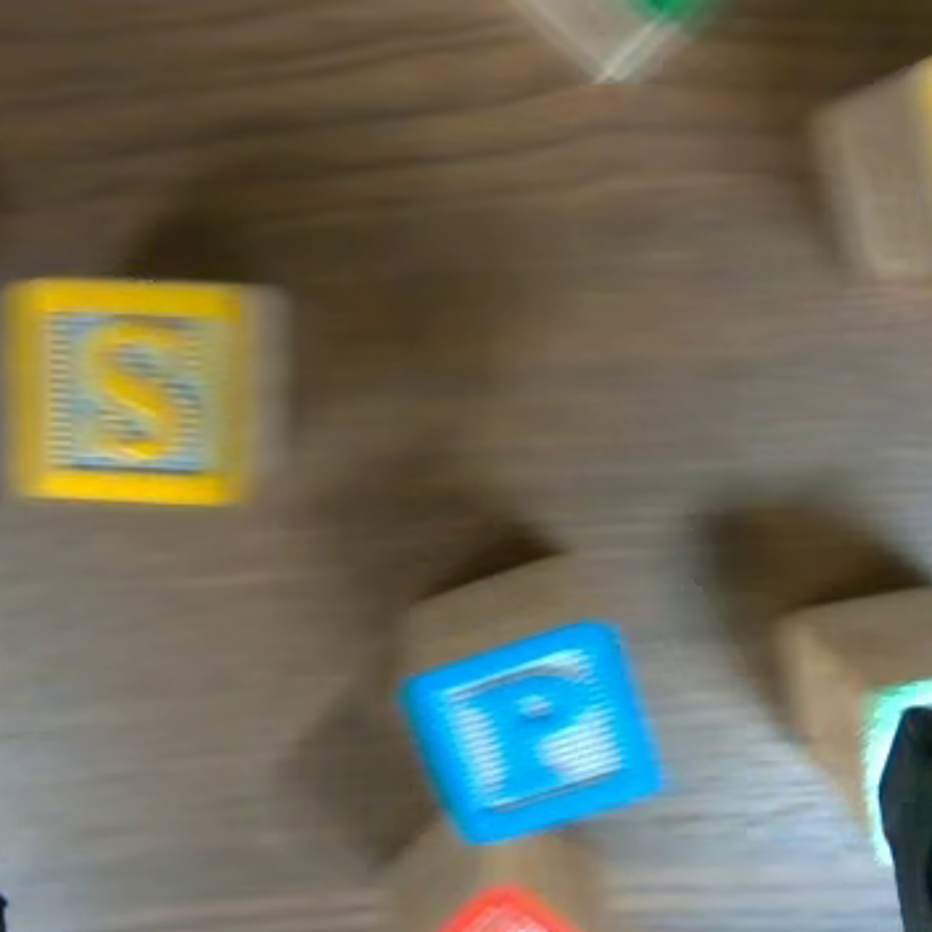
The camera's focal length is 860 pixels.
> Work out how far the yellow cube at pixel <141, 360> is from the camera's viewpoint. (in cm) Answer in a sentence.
Seen from the camera, the yellow cube at pixel <141, 360> lies at a depth of 12 centimetres.
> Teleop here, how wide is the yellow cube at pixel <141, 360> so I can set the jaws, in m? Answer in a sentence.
The true width of the yellow cube at pixel <141, 360> is 0.03 metres.
